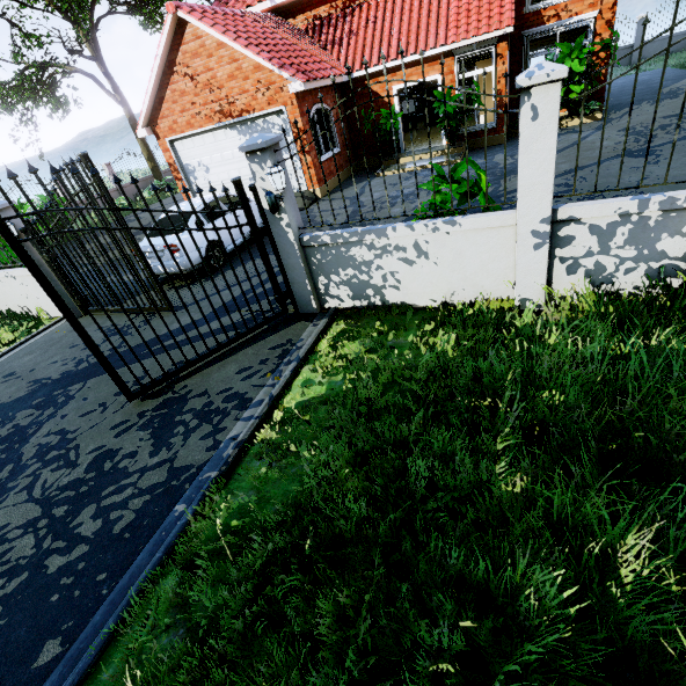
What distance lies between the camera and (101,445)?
459cm

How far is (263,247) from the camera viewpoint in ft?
18.3

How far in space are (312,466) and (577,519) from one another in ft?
7.16

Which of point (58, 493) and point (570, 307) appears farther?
point (570, 307)

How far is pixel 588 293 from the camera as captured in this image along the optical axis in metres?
4.43

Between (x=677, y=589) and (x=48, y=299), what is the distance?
11.3m

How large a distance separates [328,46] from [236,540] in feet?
56.4

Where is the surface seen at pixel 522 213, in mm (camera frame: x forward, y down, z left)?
(4187, -1464, -2036)

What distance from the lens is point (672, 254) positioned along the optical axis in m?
4.01

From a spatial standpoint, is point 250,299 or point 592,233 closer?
point 592,233

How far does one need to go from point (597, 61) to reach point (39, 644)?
19.3 metres

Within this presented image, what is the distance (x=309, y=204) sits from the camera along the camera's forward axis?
12.5m

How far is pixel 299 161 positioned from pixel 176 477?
1142 centimetres

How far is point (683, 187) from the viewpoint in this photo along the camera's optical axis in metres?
6.78

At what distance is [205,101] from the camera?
12.5 meters

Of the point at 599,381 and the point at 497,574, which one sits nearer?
the point at 497,574

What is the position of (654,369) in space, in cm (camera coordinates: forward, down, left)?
(308, 22, -263)

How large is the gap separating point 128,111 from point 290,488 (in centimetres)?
2742

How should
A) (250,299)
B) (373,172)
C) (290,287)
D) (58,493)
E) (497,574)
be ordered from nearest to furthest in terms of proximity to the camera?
(497,574), (58,493), (290,287), (250,299), (373,172)

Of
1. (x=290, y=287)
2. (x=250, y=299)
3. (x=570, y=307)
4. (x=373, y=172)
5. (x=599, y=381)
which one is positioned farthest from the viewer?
(x=373, y=172)

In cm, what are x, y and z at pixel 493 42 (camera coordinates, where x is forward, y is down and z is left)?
(1197, -969, -485)

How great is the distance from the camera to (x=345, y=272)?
5.62 m

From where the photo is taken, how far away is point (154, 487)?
384 cm
